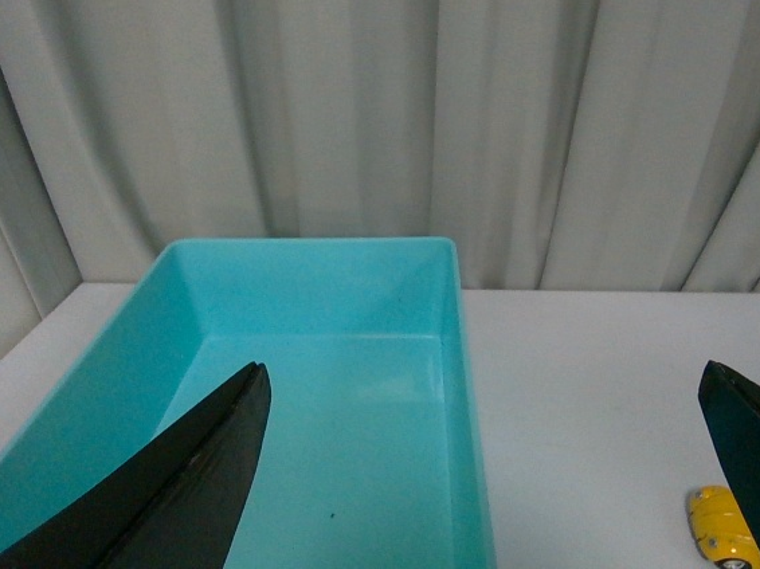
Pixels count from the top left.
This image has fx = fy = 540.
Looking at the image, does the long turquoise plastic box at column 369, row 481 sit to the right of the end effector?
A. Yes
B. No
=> B
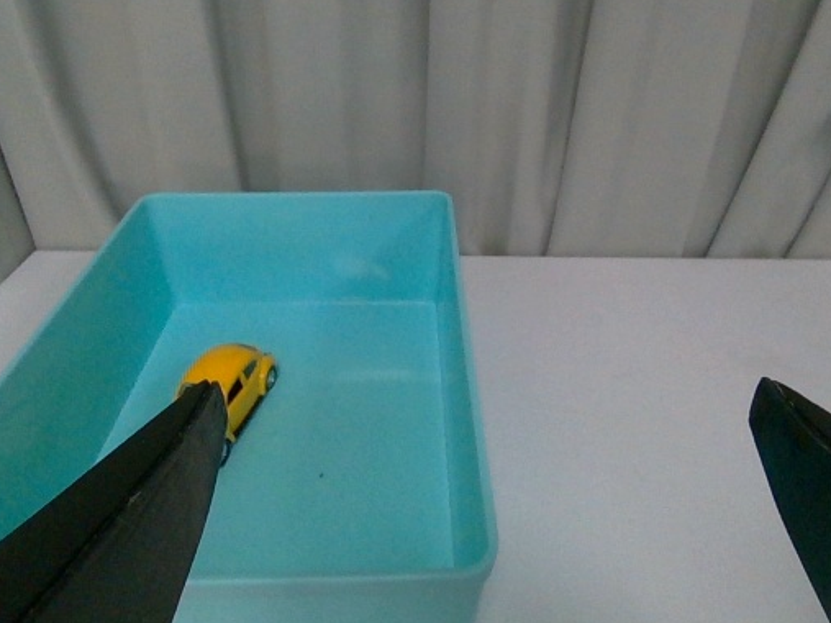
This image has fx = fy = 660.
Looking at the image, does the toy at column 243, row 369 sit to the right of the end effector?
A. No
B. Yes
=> A
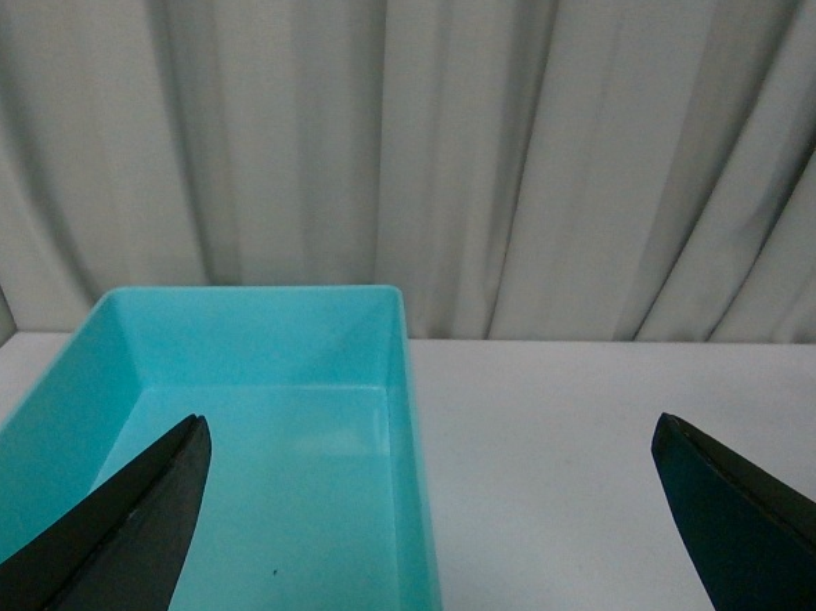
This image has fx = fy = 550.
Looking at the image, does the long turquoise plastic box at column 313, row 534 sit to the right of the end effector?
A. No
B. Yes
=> A
